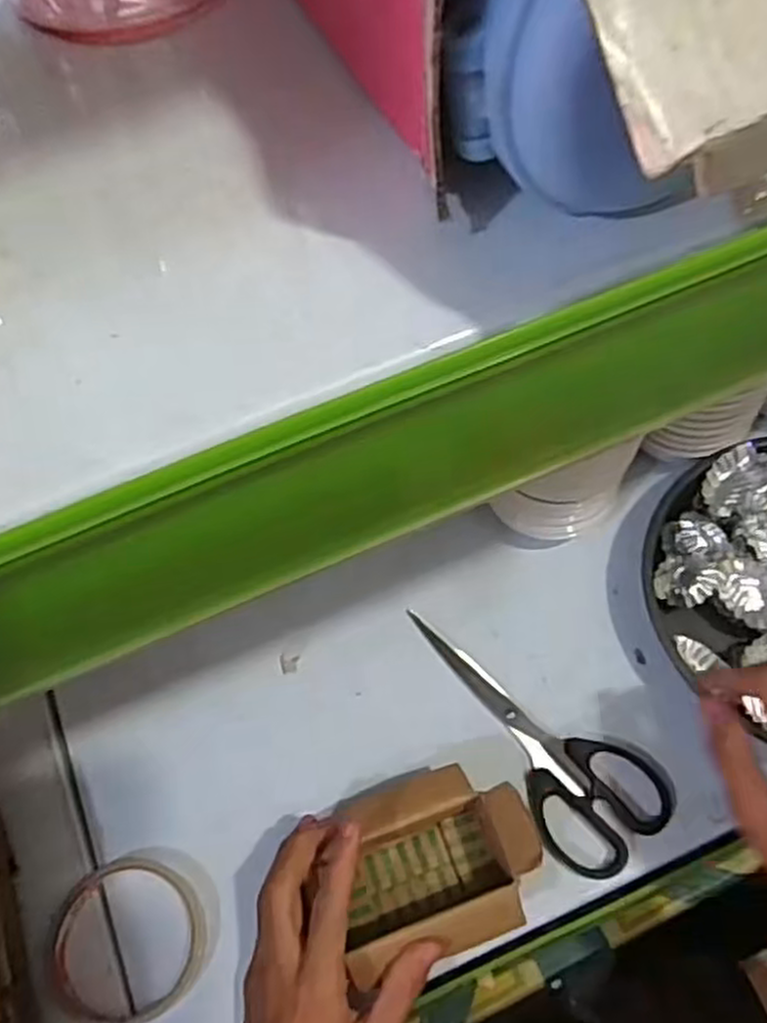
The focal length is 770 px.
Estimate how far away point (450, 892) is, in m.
0.377
